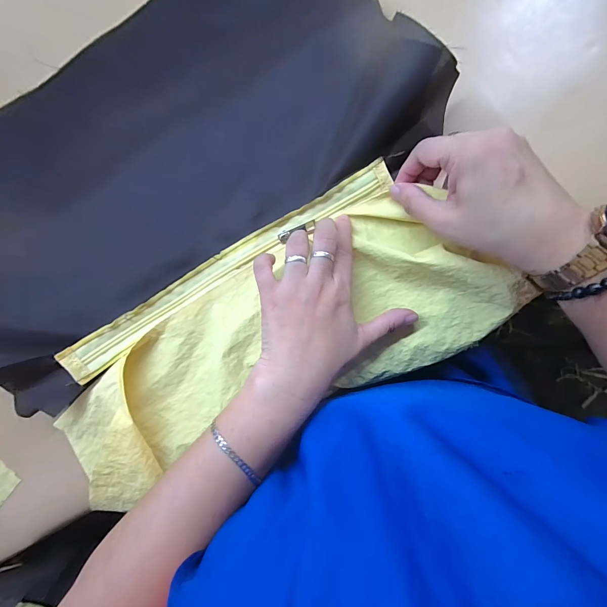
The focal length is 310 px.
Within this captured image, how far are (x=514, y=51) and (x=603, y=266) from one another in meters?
0.250

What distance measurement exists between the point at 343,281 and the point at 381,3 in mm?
257

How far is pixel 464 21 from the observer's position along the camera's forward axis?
297 mm

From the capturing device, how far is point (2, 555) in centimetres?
33.3

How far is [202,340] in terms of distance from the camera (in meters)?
0.295

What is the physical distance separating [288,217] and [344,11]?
207mm

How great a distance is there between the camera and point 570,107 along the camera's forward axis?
0.975 feet

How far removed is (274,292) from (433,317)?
0.144 meters

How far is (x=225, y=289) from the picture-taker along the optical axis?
0.953 ft

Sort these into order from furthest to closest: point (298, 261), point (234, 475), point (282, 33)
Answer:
point (282, 33), point (298, 261), point (234, 475)

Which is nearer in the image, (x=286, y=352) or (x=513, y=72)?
(x=286, y=352)

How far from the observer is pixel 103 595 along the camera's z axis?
0.625 feet

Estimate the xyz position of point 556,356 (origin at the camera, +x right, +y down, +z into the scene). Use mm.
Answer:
(307, 65, 370)

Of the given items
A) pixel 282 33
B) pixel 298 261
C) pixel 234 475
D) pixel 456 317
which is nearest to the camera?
pixel 234 475

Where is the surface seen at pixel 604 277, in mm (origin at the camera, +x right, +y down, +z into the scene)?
(185, -16, 187)

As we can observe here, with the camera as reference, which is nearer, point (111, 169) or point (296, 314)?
point (296, 314)

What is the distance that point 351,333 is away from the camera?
247mm

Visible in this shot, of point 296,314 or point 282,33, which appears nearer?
point 296,314

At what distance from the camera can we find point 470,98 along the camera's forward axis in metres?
0.309

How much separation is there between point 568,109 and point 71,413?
1.853 feet

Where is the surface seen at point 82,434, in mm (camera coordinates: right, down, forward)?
(-214, 127, 296)

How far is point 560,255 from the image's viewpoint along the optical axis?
0.195 meters

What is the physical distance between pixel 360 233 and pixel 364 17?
201 mm
